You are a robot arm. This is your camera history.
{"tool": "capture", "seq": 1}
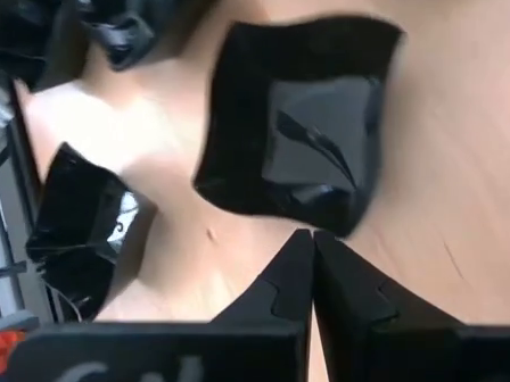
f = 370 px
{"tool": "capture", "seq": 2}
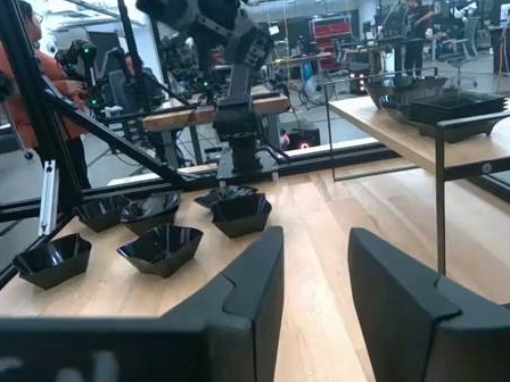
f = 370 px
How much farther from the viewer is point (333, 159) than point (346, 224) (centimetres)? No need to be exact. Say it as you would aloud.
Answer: twenty-six centimetres
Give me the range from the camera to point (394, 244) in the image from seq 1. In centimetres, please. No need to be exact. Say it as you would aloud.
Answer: sixteen centimetres
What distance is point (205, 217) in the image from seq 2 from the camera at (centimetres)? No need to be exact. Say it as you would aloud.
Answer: sixty-five centimetres
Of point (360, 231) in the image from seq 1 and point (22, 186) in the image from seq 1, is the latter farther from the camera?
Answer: yep
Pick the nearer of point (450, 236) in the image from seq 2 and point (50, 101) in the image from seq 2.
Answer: point (450, 236) in the image from seq 2
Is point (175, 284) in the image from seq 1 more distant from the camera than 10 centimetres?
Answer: yep
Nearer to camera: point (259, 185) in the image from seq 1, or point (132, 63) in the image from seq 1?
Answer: point (259, 185) in the image from seq 1
